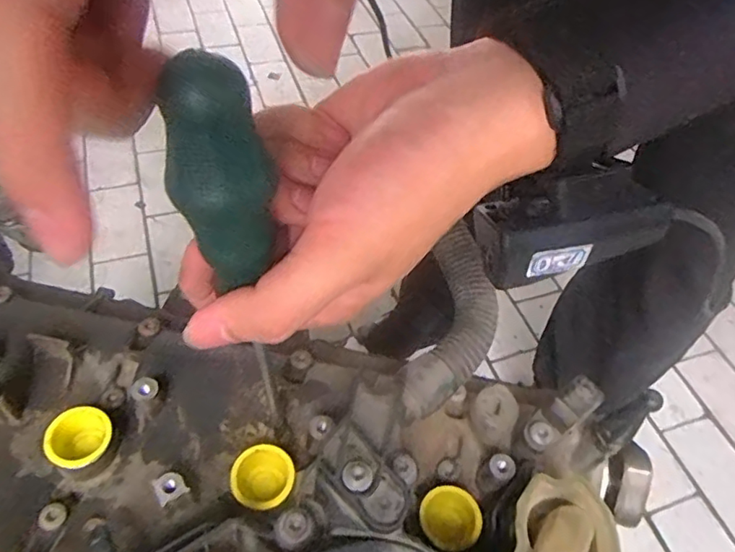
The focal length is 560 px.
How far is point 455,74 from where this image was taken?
7.81 inches

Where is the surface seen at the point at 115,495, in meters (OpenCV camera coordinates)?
(-0.117, 0.102, 0.263)

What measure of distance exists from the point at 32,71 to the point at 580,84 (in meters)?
0.15

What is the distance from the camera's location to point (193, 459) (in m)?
0.27

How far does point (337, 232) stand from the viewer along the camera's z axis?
181 millimetres

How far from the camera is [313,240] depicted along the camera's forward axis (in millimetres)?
182

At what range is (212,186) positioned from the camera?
0.16 metres

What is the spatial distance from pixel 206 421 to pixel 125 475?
43mm

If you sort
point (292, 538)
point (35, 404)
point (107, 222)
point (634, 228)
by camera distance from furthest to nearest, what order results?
1. point (107, 222)
2. point (35, 404)
3. point (292, 538)
4. point (634, 228)

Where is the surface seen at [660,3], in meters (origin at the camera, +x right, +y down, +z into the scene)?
(0.099, -0.092, 0.191)

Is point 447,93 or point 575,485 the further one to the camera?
point 575,485

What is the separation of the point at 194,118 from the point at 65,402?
0.20m

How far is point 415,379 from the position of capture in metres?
0.27

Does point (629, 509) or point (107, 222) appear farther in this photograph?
point (107, 222)

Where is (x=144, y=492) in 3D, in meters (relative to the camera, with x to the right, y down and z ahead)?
(-0.103, 0.100, 0.261)

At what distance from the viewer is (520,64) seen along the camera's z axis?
0.631ft

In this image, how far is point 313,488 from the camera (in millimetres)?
260

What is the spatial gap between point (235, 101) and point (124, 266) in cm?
100.7

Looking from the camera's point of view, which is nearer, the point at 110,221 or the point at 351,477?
the point at 351,477

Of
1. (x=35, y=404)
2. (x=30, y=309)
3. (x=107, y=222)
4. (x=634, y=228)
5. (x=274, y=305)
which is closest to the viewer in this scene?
(x=274, y=305)

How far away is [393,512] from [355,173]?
0.13m

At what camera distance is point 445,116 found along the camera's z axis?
188mm
